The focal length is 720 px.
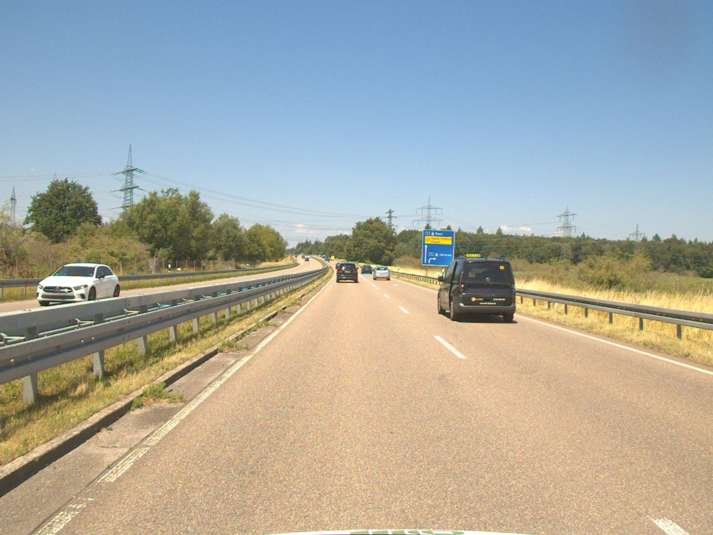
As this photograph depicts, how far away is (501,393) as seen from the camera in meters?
8.73

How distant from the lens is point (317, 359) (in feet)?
37.6

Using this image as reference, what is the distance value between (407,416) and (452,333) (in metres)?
8.93

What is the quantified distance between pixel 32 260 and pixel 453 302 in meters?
49.6

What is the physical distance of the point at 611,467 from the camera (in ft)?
18.2

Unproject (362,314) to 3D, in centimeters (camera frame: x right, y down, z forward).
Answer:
(20, 136, 2186)

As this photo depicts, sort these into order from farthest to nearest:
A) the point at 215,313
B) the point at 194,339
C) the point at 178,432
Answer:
1. the point at 215,313
2. the point at 194,339
3. the point at 178,432

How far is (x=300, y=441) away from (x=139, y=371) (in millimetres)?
3653

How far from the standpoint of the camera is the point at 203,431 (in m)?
6.57

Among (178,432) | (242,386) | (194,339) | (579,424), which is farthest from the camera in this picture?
(194,339)

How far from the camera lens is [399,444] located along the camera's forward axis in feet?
20.3

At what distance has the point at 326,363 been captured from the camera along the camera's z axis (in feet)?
36.9

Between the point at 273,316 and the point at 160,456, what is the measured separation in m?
15.0

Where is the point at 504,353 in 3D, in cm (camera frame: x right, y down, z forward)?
(261, 145, 1265)

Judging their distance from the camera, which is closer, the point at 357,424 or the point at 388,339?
the point at 357,424

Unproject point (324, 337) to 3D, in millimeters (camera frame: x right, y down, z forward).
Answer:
(-657, 1383, 14956)

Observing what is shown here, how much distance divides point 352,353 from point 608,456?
7.05m

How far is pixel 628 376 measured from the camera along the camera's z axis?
10.1m

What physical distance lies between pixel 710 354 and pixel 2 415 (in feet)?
35.9

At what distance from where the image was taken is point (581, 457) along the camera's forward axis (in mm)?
5906

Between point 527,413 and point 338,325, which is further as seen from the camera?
point 338,325

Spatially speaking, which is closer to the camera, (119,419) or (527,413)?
(119,419)

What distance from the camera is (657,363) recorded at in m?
11.6
